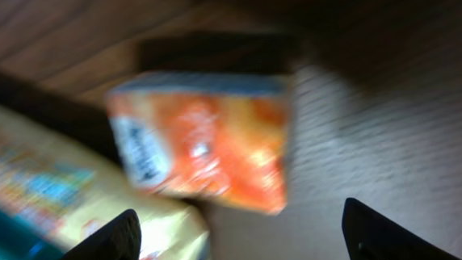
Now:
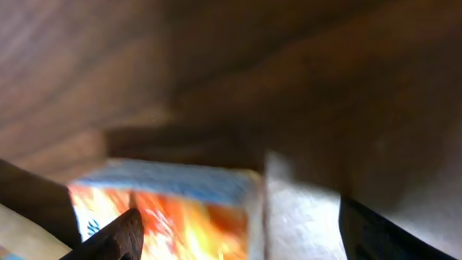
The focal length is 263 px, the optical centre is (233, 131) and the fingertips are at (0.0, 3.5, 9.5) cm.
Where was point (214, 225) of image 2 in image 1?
[257, 115]
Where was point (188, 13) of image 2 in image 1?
out of view
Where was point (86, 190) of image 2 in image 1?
[126, 97]
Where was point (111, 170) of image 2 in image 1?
[147, 80]
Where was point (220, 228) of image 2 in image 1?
[262, 117]
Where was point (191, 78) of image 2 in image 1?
out of view
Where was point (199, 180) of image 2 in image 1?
[237, 83]
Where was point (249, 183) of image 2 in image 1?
[283, 86]
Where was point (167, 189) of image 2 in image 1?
[209, 89]
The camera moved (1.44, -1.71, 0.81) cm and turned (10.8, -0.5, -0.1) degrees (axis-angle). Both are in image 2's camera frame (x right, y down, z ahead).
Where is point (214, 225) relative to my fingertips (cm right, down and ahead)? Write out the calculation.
Match in image 1: (257, 115)
Lens distortion: small
Without the rotation = (257, 115) rotated by (-10.8, 0.5, 0.1) degrees = (259, 165)
Shift in y = 165 − 225 = -60 px
Pixels from centre = 165 − 131 = 34 px
Depth = (focal length × move down − pixels from centre × move ahead) / shift = (263 × (-1.71) − 34 × 0.81) / (-60) = (-449.73 − 27.54) / (-60) = -477.27 / (-60) = 8.0 cm
Right of the camera = (x − centre x) × depth / focal length = (214 − 233) × 8.0 / 263 = -0.6 cm
Down from the camera = (y − centre y) × depth / focal length = (225 − 131) × 8.0 / 263 = 2.9 cm
From the fingertips = (right, down, depth) − fingertips = (-0.6, 2.9, 8.0) − (0.0, 3.5, 9.5) = (-0.6, -0.6, -1.5) cm
Would closing now pinch that exact spot? maybe
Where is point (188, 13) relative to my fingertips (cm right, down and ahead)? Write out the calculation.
Match in image 1: out of view, so can't triangulate
Depth ≈ 8.9 cm
Right of the camera = (x − centre x) × depth / focal length = (188 − 233) × 8.9 / 263 = -1.5 cm
Down from the camera = (y − centre y) × depth / focal length = (13 − 131) × 8.9 / 263 = -4.0 cm
From the fingertips = (right, down, depth) − fingertips = (-1.5, -4.0, 8.9) − (0.0, 3.5, 9.5) = (-1.5, -7.5, -0.6) cm
Would closing now pinch that exact spot? no
